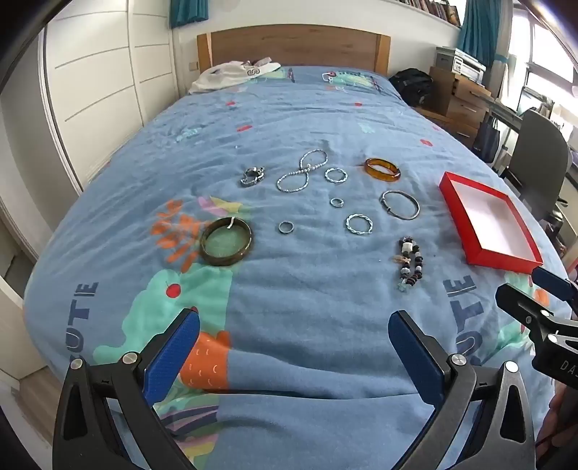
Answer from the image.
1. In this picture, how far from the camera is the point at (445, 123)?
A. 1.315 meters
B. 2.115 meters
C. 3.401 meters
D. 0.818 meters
A. 1.315 meters
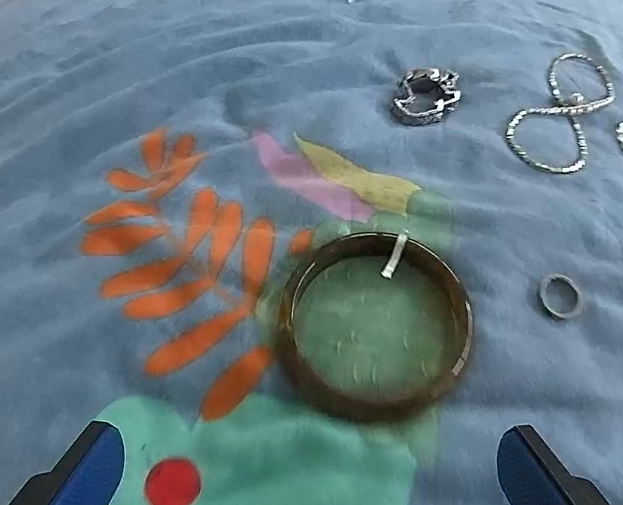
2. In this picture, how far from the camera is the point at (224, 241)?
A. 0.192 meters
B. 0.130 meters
A. 0.192 meters
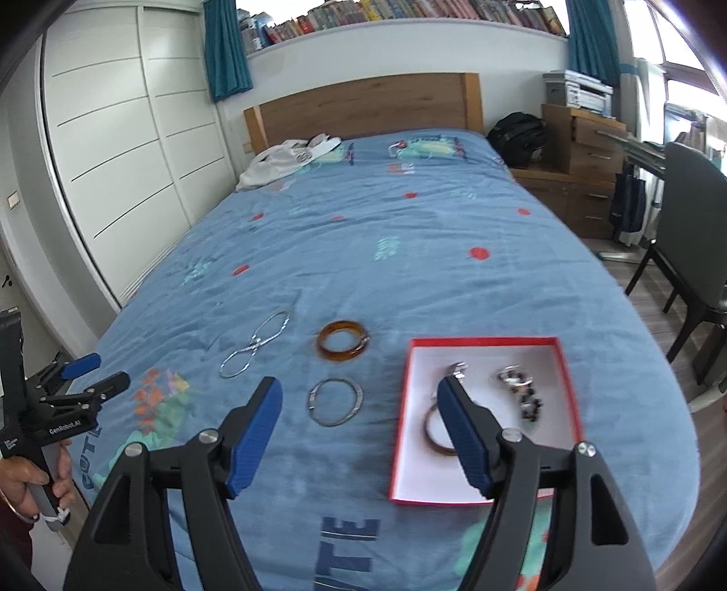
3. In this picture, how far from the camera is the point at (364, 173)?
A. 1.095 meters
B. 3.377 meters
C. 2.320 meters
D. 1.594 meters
A. 1.095 meters
